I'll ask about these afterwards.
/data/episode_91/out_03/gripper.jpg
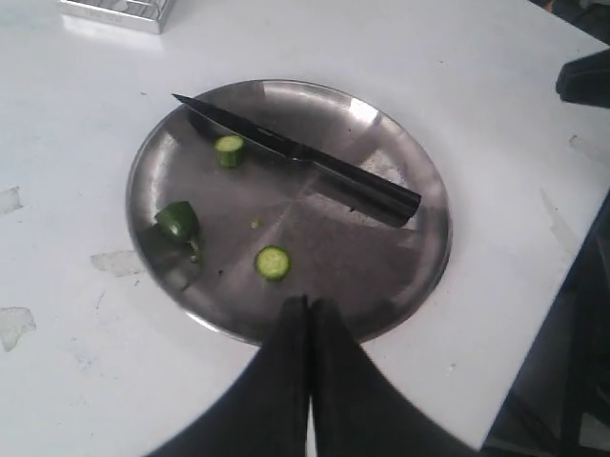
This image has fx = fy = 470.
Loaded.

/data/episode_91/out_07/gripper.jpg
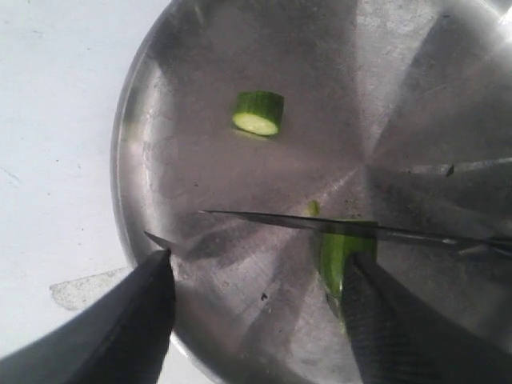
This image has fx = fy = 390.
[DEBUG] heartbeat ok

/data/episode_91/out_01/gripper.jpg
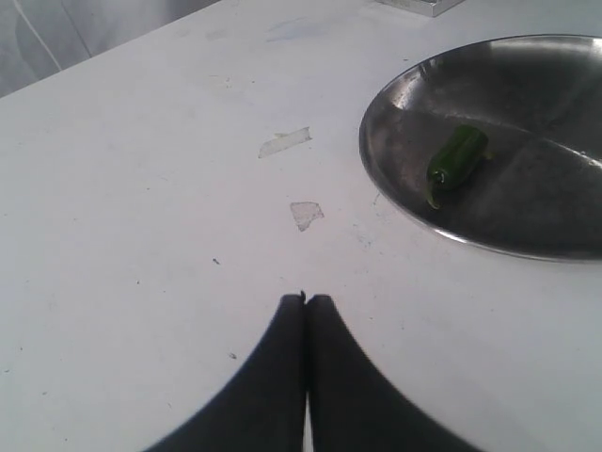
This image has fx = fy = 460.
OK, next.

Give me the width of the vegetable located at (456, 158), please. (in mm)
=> 25 millimetres.
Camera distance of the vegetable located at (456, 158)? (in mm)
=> 306 millimetres.
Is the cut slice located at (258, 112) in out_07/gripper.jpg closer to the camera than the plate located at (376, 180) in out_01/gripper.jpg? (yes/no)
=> Yes.
